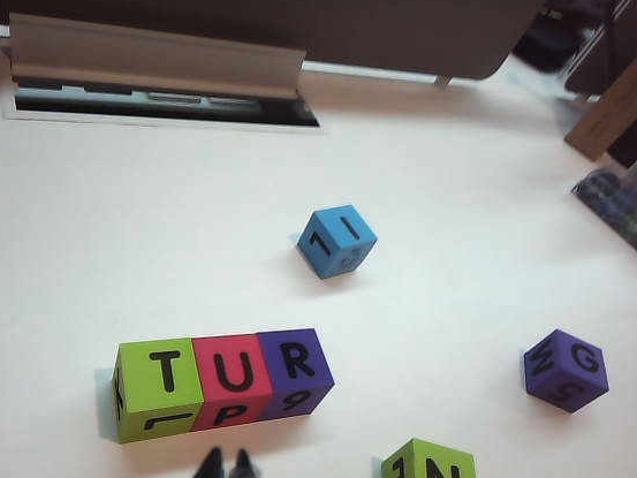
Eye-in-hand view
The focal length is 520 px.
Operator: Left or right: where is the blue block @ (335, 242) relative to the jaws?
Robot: Right, no doubt.
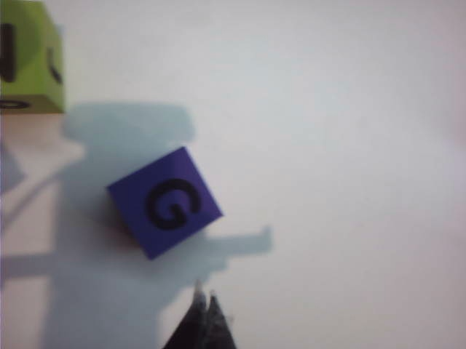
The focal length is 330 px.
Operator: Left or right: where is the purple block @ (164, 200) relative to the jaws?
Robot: Left, no doubt.
